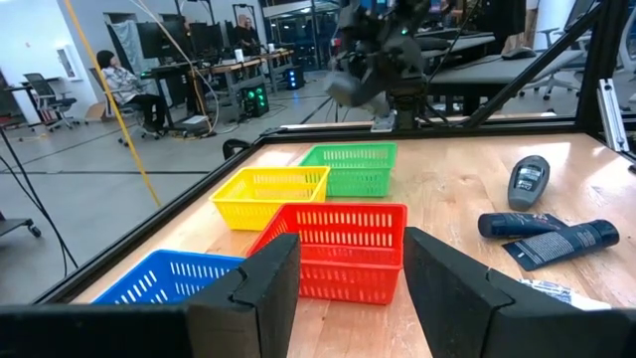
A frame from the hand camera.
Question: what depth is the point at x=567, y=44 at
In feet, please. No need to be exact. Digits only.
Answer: 2

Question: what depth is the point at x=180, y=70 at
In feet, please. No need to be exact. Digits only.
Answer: 11

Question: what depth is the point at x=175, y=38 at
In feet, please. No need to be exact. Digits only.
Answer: 10

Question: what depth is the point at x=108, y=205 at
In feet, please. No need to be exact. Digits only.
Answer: 7

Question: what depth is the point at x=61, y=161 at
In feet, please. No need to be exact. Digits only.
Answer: 11

